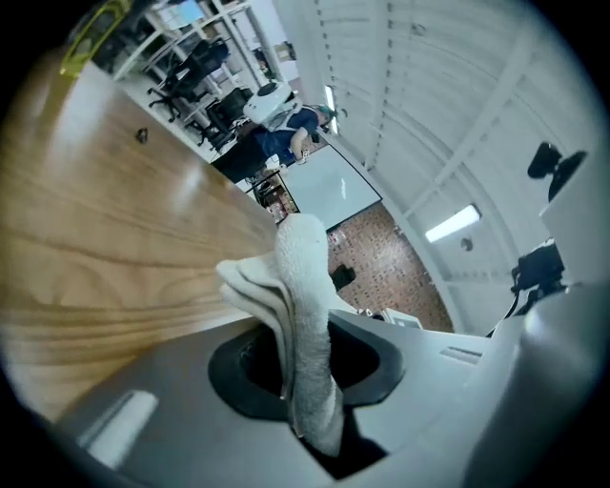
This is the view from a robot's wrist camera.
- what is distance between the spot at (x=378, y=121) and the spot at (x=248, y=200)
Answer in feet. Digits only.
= 9.8
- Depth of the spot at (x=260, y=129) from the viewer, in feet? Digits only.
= 3.3
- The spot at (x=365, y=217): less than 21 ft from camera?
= Yes
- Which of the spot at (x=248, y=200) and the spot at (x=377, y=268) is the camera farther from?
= spot at (x=377, y=268)
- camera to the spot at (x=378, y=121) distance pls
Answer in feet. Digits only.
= 6.6
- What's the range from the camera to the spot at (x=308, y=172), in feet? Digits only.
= 6.0
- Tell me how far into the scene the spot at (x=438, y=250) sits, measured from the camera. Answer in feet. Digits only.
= 7.9
